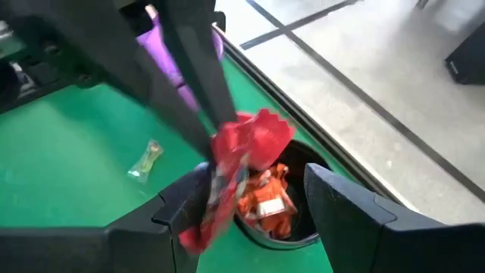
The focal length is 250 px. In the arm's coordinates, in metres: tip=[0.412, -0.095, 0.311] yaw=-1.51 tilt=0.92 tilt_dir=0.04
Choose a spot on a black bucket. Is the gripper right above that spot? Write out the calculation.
Black bucket: pixel (298, 155)
Spot straight below the gripper: (264, 177)
Error right in the picture: about 0.083 m
Error up in the picture: about 0.130 m
Picture right, in the arm's axes = (cos(yaw), sin(yaw)) = (cos(-1.51), sin(-1.51)) = (0.061, -0.998)
Picture up, in the arm's axes = (-sin(yaw), cos(yaw)) = (0.998, 0.061)
Move = error right * picture right + error up * picture up = 0.083 * (0.061, -0.998) + 0.130 * (0.998, 0.061) = (0.135, -0.075) m
Goal = tip + move = (0.412, -0.095) + (0.135, -0.075) = (0.547, -0.170) m
Distance to move = sqrt(0.135^2 + (-0.075)^2) = 0.154 m
Lined up (within 0.02 m)? 0.154 >= 0.02, so no
